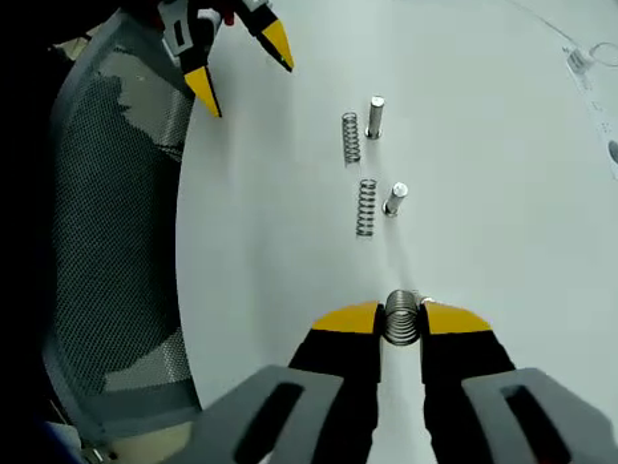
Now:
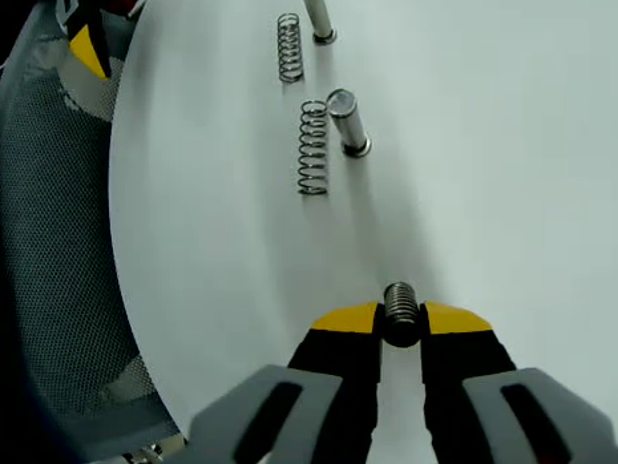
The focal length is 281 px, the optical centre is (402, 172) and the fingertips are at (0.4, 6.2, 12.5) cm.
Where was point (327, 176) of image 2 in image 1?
[374, 225]
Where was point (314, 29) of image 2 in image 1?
[368, 129]
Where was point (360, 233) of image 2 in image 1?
[391, 260]
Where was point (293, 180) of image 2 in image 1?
[353, 226]
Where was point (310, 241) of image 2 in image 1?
[360, 262]
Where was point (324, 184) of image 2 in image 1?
[372, 229]
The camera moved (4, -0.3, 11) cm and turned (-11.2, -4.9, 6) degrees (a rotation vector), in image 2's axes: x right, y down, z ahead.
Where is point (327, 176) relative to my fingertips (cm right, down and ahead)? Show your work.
Match in image 1: (374, 225)
Lens distortion: small
Corrected for the turn = (374, 225) rotated by (11.2, 4.9, -6) degrees = (401, 171)
Disparity in x = 401 - 327 = 74 px
Pixels from centre = 401 - 402 = -1 px
Depth = (focal length * move right - pixels from centre * move ahead) / disparity = (281 * 4 - (-1) * 11) / 74 = (1124 - (-11)) / 74 = 1135 / 74 = 15.3 cm
Right of the camera = (x - centre x) * depth / focal length = (327 - 402) * 15.3 / 281 = -4.1 cm
Down from the camera = (y - centre y) * depth / focal length = (176 - 172) * 15.3 / 281 = 0.2 cm
Offset = (right, down, depth) - fingertips = (-4.1, 0.2, 15.3) - (0.4, 6.2, 12.5) = (-4.5, -6.0, 2.8) cm
Would the fingertips close on that exact spot? no
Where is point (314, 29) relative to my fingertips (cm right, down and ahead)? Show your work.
Match in image 1: (368, 129)
Lens distortion: too large to triangulate
Depth ~ 15.7 cm
Right of the camera ~ -5.6 cm
Down from the camera ~ -9.1 cm
Offset = (right, down, depth) - fingertips = (-5.6, -9.1, 15.7) - (0.4, 6.2, 12.5) = (-6.0, -15.3, 3.2) cm
Would the fingertips close on that exact spot? no
